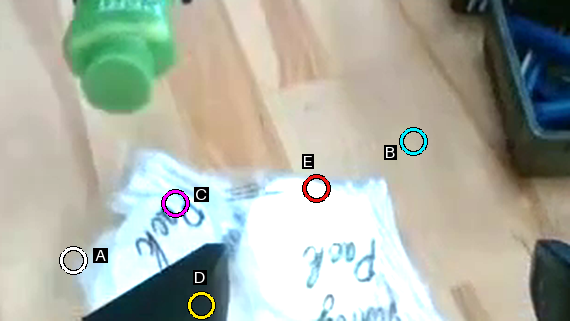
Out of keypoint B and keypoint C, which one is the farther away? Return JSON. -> {"value": "keypoint B"}
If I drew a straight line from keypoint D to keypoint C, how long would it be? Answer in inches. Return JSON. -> {"value_in": 6.3}
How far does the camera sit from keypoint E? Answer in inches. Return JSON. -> {"value_in": 9.7}
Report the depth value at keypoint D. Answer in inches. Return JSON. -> {"value_in": 3.5}
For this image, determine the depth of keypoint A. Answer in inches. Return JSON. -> {"value_in": 10.3}
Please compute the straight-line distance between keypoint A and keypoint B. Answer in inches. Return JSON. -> {"value_in": 6.5}
